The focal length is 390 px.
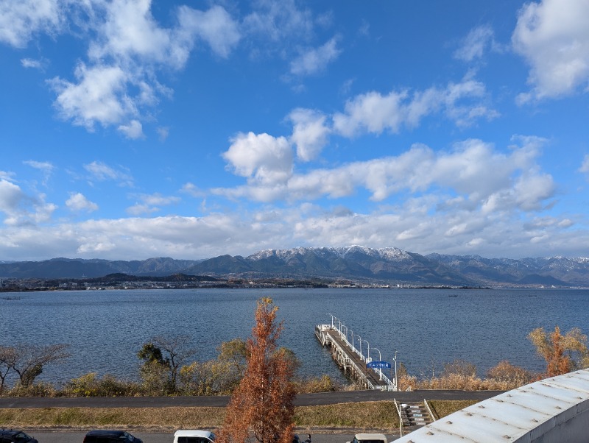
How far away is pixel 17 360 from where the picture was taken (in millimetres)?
39469

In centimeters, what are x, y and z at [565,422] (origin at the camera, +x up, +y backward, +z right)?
(-384, -741, 516)

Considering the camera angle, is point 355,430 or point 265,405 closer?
point 265,405

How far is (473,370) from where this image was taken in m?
45.8

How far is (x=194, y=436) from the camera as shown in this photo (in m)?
17.9

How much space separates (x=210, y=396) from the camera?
26.7 m

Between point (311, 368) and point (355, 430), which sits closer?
point (355, 430)

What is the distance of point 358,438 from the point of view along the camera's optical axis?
17.4 metres

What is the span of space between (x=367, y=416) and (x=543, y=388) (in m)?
15.4

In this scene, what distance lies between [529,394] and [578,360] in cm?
5248

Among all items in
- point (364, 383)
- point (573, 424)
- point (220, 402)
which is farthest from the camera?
point (364, 383)

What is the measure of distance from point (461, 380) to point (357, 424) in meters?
13.8

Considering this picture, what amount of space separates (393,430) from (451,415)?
16273 mm

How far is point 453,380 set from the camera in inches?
1224

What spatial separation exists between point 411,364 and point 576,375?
1814 inches

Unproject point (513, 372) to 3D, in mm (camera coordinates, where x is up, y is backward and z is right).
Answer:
(-16598, -42625, 24029)

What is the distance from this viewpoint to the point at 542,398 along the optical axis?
8.43 metres

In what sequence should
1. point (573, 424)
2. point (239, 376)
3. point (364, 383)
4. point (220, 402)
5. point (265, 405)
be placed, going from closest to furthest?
point (573, 424) → point (265, 405) → point (220, 402) → point (239, 376) → point (364, 383)

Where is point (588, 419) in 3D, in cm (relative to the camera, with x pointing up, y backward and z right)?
(-410, -803, 608)

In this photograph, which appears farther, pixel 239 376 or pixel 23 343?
pixel 23 343

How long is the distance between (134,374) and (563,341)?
46101 millimetres

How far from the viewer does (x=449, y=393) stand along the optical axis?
26.3m

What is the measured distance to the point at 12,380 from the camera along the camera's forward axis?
4166 cm
